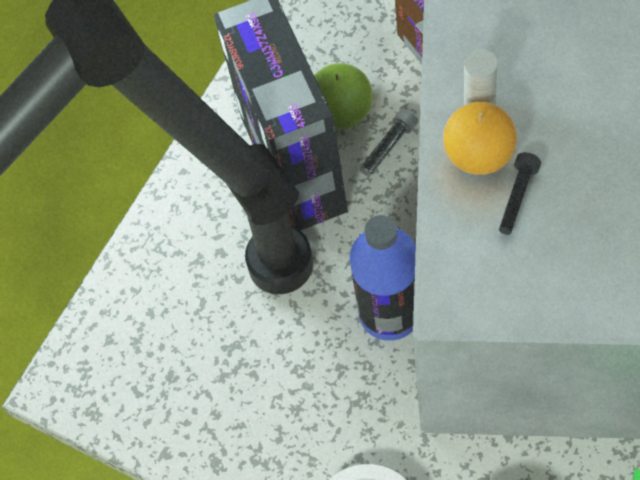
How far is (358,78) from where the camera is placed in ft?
5.156

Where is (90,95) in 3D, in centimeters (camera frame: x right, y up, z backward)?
(-44.2, 27.8, -278.4)

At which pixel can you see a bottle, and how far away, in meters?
(384,279), 1.375 meters

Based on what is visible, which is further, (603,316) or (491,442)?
(491,442)

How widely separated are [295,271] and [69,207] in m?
1.254

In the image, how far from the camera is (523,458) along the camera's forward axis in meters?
1.427

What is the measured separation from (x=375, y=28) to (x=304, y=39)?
0.083 metres

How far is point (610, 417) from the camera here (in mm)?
1376

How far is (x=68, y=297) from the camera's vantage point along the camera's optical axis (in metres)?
2.591

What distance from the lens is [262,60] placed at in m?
1.427

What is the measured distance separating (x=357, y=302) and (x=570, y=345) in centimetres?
29.4

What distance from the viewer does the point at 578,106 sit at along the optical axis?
1.327m

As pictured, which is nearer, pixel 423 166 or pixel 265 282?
pixel 423 166

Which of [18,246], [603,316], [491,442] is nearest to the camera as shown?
[603,316]

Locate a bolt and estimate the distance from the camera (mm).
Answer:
(389, 140), 1582 mm

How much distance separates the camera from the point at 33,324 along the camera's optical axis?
101.29 inches

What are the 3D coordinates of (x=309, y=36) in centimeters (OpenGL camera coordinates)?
(-1.2, 23.6, -167.8)

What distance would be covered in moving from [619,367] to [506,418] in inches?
6.59

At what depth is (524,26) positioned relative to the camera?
1372 millimetres
